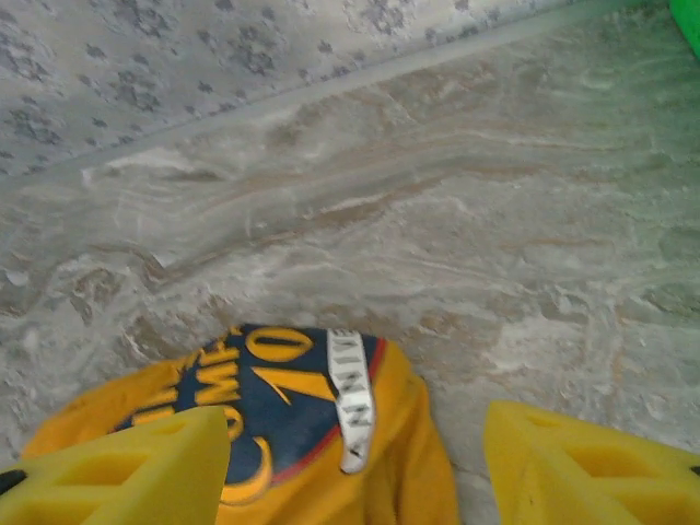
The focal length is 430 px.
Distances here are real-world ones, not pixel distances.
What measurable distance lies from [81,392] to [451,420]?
278mm

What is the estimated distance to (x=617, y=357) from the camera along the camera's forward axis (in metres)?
0.24

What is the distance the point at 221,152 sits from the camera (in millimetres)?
372

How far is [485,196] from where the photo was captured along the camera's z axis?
0.961 ft

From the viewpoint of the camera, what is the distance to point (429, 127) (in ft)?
1.06

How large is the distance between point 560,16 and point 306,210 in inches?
9.72

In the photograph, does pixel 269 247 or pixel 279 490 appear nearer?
pixel 279 490

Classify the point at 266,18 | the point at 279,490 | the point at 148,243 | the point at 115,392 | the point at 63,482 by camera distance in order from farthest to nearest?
the point at 148,243
the point at 266,18
the point at 115,392
the point at 279,490
the point at 63,482

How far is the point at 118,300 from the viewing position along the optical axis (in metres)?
0.35

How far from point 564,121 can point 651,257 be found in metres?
0.11

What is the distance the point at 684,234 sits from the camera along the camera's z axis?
251 millimetres

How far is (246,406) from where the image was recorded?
8.26 inches

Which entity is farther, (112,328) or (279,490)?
(112,328)

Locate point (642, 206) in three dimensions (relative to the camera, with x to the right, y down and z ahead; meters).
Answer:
(0.181, -0.035, 0.263)

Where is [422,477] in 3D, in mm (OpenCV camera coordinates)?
(39, 116, 230)

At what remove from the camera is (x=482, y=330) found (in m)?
0.26

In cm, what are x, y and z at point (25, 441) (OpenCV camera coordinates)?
(-25.0, 13.7, 32.5)

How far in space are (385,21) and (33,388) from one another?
411mm

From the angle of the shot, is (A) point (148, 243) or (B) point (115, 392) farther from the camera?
(A) point (148, 243)

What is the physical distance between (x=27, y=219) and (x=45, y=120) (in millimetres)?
96

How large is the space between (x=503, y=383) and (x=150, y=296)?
0.27 metres

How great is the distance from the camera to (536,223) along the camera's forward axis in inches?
10.91

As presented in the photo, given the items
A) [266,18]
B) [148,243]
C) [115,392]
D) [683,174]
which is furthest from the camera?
[148,243]
